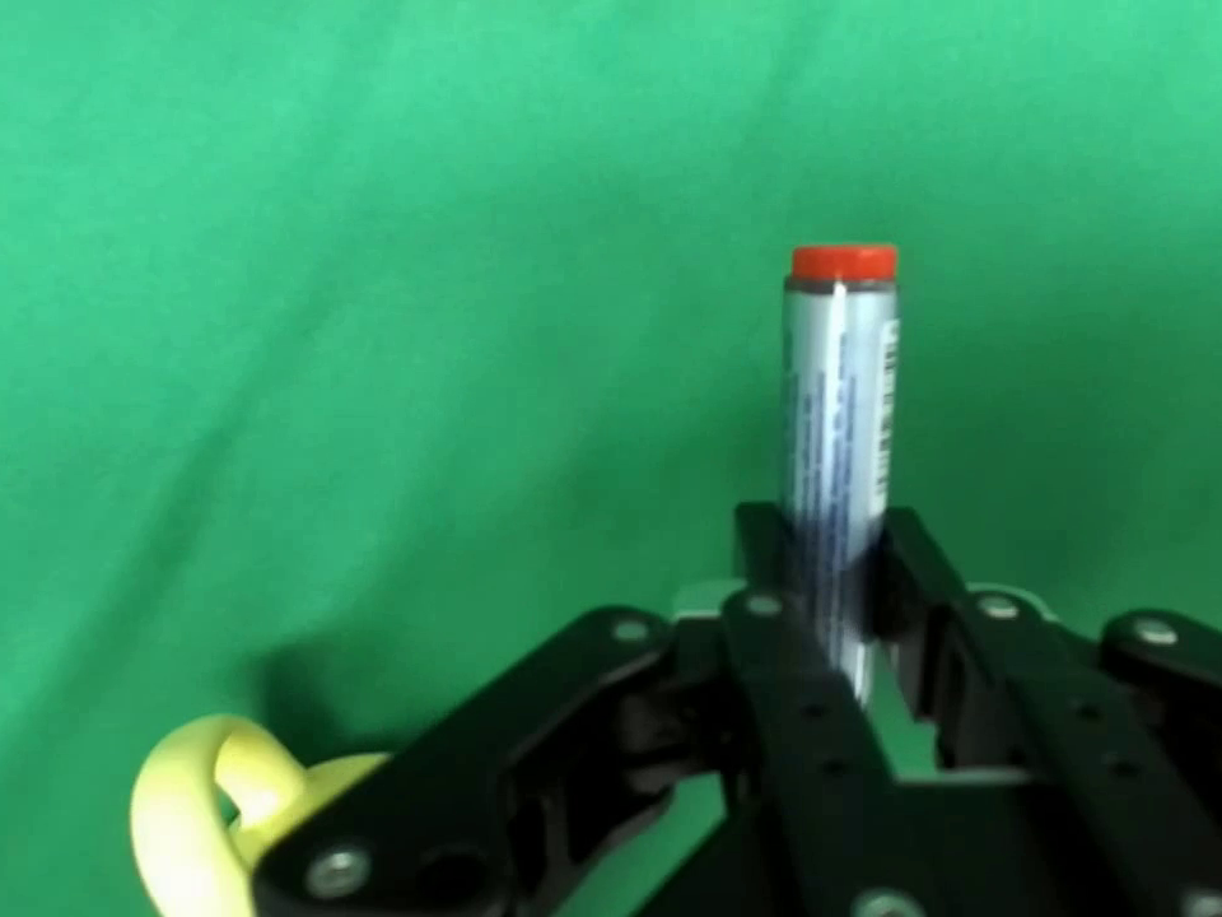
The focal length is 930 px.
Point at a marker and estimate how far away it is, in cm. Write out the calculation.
Position in the image: (842, 395)
Endpoints: (788, 475), (889, 475)
Apparent span = 889 - 788 = 101 px
Physical span ~ 1.7 cm
Depth = focal length * physical span / apparent span = 930 * 1.7 / 101 = 15.7 cm
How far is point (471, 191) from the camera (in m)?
0.223
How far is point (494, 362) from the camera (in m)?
0.233
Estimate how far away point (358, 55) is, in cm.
21.1
